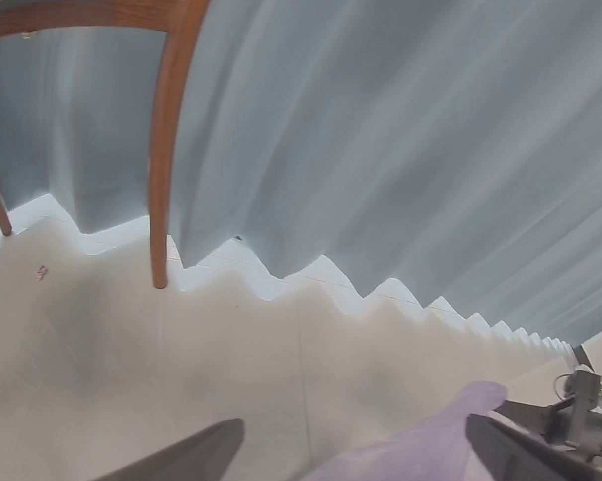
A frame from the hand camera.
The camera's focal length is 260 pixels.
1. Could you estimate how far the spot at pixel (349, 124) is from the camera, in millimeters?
350
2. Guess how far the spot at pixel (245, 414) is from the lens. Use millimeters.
330
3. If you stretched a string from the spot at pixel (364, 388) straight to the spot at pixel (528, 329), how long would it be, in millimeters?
940
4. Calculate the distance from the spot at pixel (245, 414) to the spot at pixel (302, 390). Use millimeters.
108
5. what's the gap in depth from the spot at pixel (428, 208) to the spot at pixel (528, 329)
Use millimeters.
361
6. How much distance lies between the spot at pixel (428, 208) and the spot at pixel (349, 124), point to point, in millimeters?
218
